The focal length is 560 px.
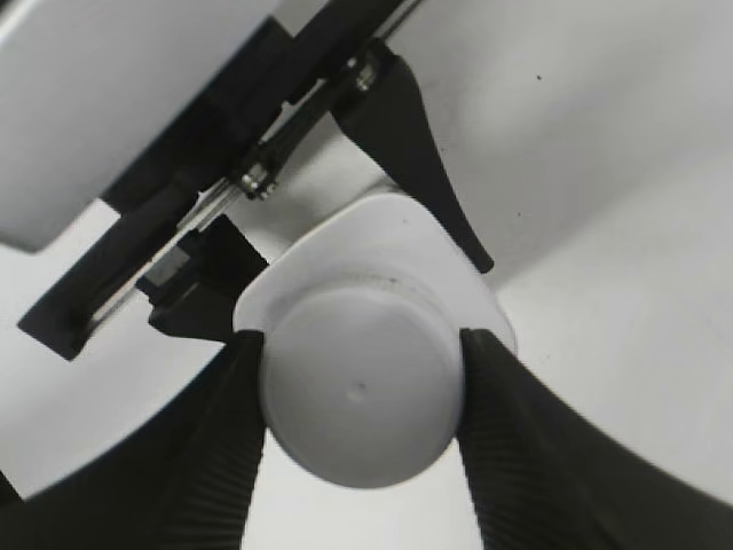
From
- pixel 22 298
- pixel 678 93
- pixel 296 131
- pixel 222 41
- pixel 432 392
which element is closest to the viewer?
pixel 222 41

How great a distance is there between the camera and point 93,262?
154 mm

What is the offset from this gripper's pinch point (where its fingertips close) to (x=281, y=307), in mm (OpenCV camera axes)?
(-20, -13, 13)

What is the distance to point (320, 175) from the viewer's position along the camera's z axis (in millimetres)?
225

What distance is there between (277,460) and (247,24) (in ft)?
0.688

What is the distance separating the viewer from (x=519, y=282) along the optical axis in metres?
0.219

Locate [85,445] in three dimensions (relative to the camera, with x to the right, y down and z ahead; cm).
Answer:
(-12.7, 8.6, 25.4)

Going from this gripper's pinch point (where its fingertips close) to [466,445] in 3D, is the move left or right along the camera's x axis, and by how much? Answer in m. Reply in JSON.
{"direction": "right", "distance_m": 0.020}

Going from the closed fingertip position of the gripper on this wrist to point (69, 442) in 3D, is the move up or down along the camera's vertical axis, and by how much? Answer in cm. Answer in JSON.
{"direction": "down", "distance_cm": 6.0}

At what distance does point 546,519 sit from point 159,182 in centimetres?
10.4

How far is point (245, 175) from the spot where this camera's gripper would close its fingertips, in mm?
54

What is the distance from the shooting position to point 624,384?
22.0 cm

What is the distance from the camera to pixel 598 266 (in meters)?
0.214

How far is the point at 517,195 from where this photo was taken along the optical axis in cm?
21.4

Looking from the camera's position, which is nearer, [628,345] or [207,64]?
[207,64]

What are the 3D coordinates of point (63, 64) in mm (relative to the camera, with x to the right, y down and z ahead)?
(-36, -22, 67)

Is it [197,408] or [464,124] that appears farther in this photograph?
[464,124]

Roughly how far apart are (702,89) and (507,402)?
16.8 centimetres

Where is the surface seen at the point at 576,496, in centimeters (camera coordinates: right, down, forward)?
(2.4, 2.8, 6.5)

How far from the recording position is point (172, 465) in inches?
2.83

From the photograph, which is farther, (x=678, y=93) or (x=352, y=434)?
(x=678, y=93)

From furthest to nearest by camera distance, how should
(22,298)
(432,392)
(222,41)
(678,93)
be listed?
(22,298) → (678,93) → (432,392) → (222,41)

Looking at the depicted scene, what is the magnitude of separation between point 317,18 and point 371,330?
8.2 cm

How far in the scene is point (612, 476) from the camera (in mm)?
70

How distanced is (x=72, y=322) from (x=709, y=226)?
0.710 ft

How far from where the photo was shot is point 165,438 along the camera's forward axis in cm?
7.9

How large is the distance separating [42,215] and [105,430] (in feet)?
0.684
